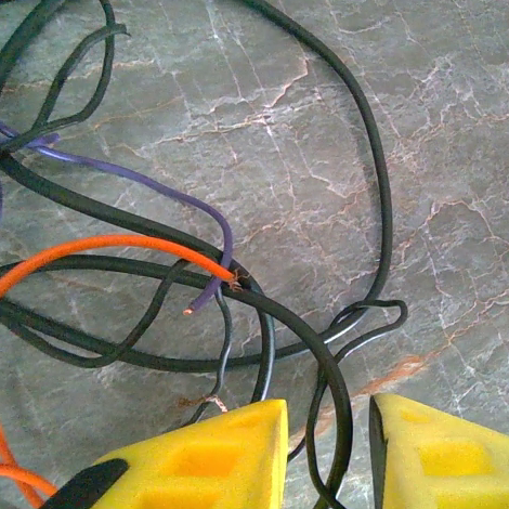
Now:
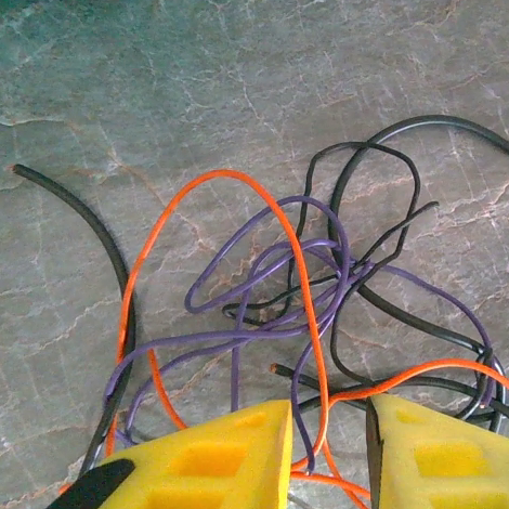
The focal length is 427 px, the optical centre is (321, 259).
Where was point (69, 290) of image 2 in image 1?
out of view
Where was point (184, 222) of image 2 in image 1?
out of view
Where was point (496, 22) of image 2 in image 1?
out of view
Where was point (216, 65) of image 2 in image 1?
out of view
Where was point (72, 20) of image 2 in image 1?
out of view
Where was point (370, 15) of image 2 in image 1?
out of view
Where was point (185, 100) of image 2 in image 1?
out of view
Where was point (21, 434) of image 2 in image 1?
out of view
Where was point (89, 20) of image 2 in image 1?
out of view
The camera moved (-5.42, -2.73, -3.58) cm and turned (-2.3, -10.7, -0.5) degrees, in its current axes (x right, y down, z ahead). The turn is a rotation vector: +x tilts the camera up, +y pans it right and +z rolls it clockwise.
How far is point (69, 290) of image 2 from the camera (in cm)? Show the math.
Match in image 1: out of view, so can't triangulate
Depth by eye ~ 13.3 cm
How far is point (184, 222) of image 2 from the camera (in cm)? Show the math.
Match in image 1: out of view, so can't triangulate
Depth by eye ~ 13.8 cm
